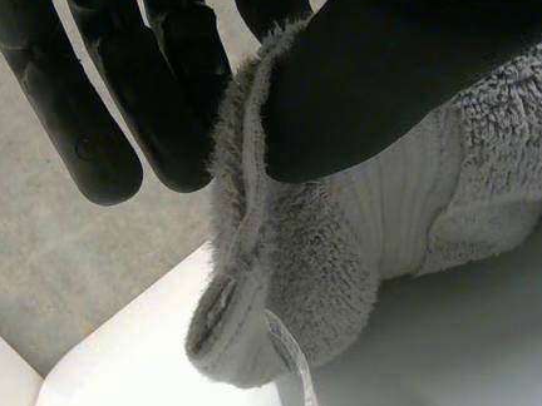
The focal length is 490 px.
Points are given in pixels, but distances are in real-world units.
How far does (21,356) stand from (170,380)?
1.146 ft

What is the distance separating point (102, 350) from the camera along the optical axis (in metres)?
0.585

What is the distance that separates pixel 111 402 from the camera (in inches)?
17.82

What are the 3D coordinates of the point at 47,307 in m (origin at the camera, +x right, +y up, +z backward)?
(-0.305, -0.143, -0.653)

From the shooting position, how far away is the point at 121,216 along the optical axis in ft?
2.170

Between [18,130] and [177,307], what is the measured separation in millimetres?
309

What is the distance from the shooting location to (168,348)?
0.471 m

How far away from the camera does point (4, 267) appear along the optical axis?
63.1cm

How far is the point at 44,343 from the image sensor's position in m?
0.660

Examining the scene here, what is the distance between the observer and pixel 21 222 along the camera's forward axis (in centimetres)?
62.8

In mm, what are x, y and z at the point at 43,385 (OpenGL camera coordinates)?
(-295, -237, -619)

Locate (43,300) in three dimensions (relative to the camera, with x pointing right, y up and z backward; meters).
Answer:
(-0.309, -0.132, -0.651)

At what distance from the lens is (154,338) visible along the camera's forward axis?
0.514 m

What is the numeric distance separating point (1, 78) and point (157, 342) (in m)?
0.385

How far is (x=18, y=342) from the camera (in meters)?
0.649

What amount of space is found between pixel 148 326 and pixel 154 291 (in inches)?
3.92
